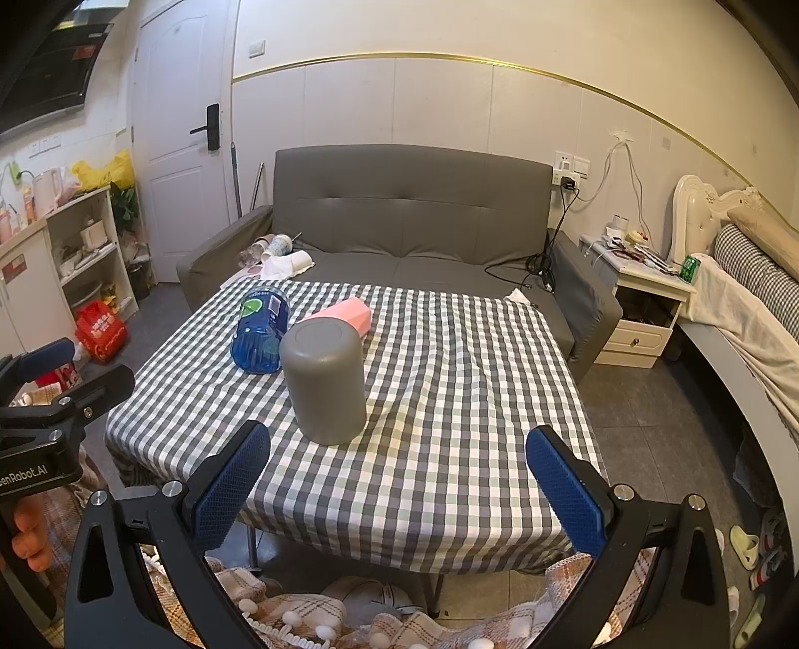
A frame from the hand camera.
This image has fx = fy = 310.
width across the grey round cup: 2.5 inches.
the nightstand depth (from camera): 35.7 inches.
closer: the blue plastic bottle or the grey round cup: The grey round cup.
